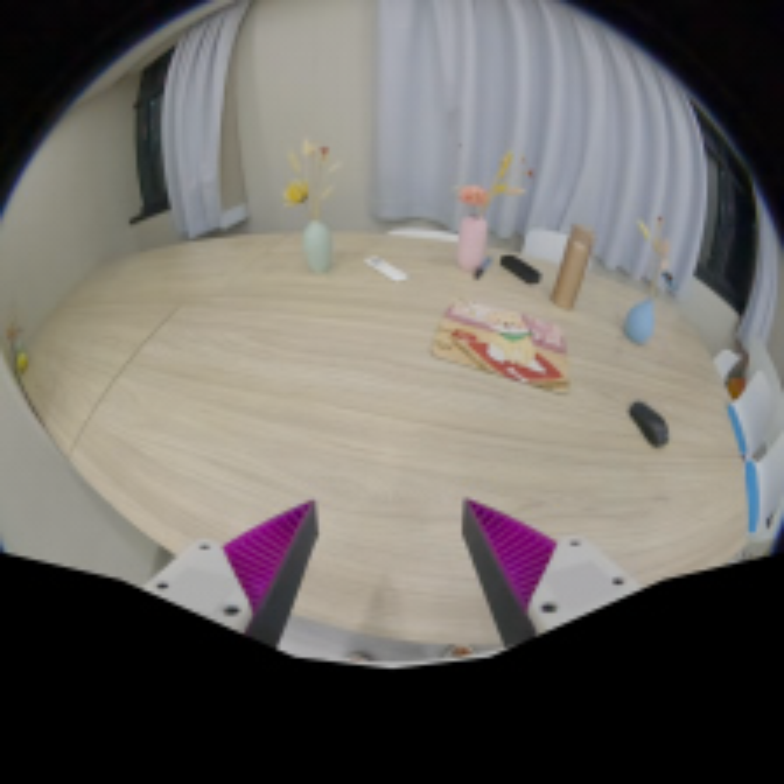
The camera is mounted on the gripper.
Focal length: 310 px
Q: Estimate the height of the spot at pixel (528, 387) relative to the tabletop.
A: roughly 0cm
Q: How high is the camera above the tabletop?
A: roughly 35cm
